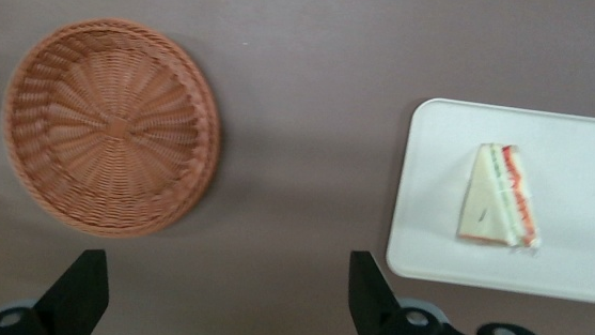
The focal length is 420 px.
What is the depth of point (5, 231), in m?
0.636
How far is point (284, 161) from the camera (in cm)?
59.9
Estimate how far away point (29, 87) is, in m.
0.556
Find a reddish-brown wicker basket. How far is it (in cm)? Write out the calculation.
Location: (111, 119)
Edges: (111, 19), (111, 235)
Apparent size = 235 − 19 = 216 px
Physical size ≈ 29.0 cm
Depth = focal length × physical size ÷ apparent size = 420 × 29.0 ÷ 216 = 56.4 cm
